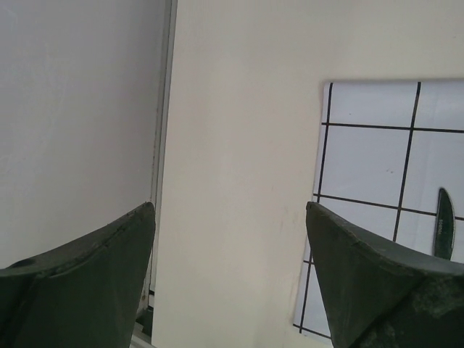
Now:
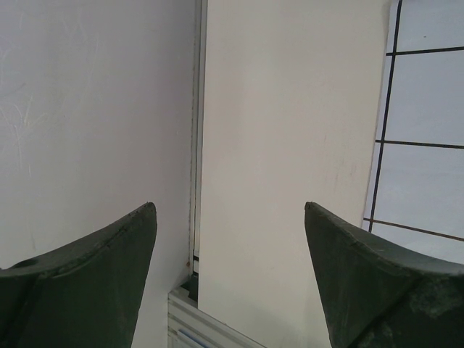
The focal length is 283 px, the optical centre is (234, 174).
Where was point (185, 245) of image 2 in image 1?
hidden
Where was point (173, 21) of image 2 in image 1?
[140, 68]
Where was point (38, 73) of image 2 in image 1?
[2, 117]
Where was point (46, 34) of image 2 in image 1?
[14, 81]
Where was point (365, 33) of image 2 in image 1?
[305, 104]
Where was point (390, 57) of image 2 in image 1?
[324, 126]
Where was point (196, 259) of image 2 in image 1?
[152, 293]
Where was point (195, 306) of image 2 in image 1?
[148, 341]
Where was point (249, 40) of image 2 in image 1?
[209, 95]
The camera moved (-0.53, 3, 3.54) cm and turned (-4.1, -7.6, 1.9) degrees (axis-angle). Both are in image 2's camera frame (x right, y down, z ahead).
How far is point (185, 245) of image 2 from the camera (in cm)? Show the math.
Same point in image 1: hidden, so can't triangulate
Depth by eye ≈ 52.7 cm
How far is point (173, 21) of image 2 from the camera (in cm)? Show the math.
Same point in image 1: (140, 68)
Lens distortion: small
With the camera's turn undone = (140, 68) rotated by (4.1, 7.6, -1.9) degrees = (174, 51)
Parallax in y = 51 - 21 = 30 px
Pixels from centre = 51 - 174 = -123 px
Depth = (focal length * move down - pixels from centre * move ahead) / parallax = (283 * 3 - (-123) * 3.54) / 30 = (849 - (-435.42)) / 30 = 1284.42 / 30 = 42.8 cm
